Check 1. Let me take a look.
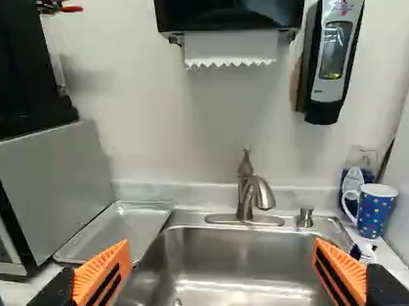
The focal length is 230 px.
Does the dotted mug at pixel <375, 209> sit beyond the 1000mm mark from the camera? No.
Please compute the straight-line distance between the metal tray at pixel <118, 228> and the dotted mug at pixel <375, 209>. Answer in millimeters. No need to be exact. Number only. 749
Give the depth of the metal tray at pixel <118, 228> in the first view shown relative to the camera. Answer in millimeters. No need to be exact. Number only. 722
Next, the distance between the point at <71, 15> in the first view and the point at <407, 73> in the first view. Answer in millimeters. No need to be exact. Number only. 954
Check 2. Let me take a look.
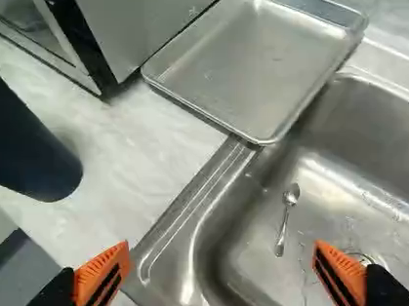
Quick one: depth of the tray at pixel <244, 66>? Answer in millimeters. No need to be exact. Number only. 404
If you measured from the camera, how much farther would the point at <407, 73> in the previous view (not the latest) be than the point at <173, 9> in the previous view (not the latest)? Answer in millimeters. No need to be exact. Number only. 126
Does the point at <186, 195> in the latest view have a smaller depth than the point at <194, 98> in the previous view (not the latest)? Yes.
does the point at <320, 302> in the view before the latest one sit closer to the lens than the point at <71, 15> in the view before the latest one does Yes.
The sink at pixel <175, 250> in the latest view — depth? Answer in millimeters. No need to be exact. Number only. 262
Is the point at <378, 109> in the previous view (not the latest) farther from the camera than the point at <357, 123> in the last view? Yes.
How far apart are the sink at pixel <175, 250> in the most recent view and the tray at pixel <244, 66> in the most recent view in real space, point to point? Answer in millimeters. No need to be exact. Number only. 306
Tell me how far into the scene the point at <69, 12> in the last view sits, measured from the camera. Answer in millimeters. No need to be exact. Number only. 267
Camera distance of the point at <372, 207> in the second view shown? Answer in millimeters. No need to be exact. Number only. 456
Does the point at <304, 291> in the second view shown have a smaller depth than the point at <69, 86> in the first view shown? Yes.
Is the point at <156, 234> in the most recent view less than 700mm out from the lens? Yes.
